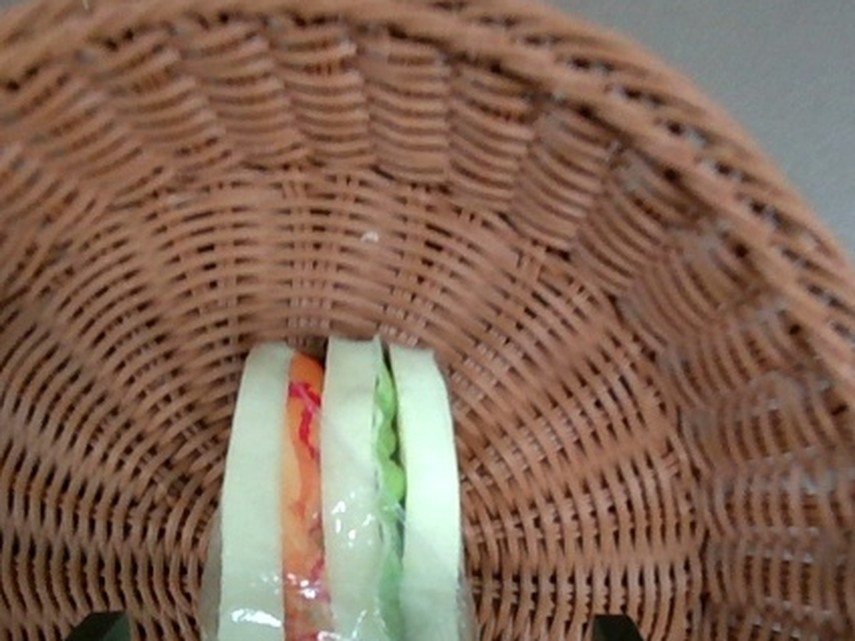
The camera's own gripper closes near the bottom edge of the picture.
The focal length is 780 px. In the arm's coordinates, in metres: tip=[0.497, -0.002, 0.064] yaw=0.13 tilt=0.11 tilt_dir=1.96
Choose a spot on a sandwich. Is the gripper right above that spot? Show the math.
Sandwich: pixel (339, 589)
Where the gripper would land: (367, 626)
Offset right in the picture ≈ -0.006 m
Offset up in the picture ≈ 0.008 m
Picture right, in the arm's axes = (cos(yaw), sin(yaw)) = (cos(0.13), sin(0.13)) = (0.992, 0.130)
Picture up, in the arm's axes = (-sin(yaw), cos(yaw)) = (-0.130, 0.992)
Move = offset right · picture right + offset up · picture up = -0.006 · (0.992, 0.130) + 0.008 · (-0.130, 0.992) = (-0.007, 0.007) m
New position = tip + move = (0.497, -0.002) + (-0.007, 0.007) = (0.490, 0.005) m
Length of the move = √((-0.007)² + 0.007²) = 0.010 m
Lined up (within 0.02 m)? 0.010 < 0.02, so yes
